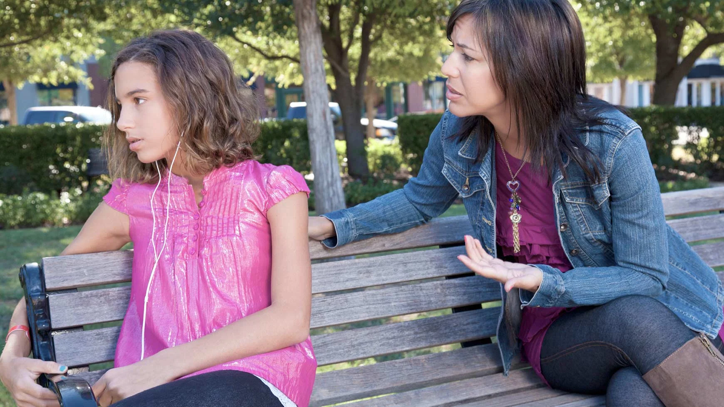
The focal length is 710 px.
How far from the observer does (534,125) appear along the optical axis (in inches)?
87.2

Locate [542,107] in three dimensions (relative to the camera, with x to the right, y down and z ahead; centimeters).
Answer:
(56, -29, 218)

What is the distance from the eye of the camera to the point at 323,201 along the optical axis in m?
6.21

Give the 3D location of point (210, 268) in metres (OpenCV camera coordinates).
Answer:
(-0.43, 0.19, 2.02)

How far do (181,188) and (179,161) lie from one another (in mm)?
82

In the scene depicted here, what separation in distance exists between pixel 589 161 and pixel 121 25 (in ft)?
31.1

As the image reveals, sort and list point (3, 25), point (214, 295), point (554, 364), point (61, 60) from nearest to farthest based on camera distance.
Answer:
point (214, 295), point (554, 364), point (3, 25), point (61, 60)

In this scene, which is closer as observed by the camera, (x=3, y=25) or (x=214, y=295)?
(x=214, y=295)

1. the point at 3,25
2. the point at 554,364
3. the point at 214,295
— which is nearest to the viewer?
the point at 214,295

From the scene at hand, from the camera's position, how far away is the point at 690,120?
1145cm

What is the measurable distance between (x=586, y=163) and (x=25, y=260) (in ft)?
18.9

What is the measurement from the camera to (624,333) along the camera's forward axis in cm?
209

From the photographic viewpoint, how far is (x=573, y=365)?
2.31 meters

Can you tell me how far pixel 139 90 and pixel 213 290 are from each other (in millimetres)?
600

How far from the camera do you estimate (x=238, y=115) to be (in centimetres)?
214

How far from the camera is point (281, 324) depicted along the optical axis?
1919mm

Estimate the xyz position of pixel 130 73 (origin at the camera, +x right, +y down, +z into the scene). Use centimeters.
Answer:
(-65, -37, 200)

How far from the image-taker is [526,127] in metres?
2.24

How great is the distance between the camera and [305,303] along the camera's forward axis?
1.99 m

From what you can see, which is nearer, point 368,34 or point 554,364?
point 554,364

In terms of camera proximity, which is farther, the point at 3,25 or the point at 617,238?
the point at 3,25

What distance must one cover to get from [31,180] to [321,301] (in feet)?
31.1

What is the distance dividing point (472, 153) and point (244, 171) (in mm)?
818
